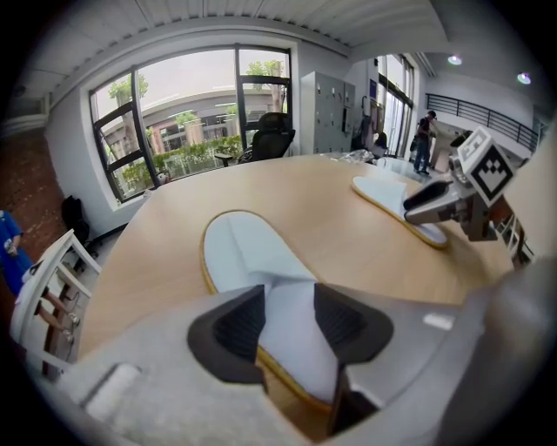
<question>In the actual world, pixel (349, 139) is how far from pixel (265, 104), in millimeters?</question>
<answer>1519 mm</answer>
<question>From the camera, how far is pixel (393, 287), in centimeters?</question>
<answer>9.6 cm</answer>
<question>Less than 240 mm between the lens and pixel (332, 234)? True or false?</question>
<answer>true</answer>
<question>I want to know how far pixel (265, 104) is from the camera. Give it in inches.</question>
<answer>66.5 in</answer>
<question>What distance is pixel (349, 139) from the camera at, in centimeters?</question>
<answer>188.9 cm</answer>
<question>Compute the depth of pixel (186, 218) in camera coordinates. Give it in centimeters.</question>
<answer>21.6 cm</answer>
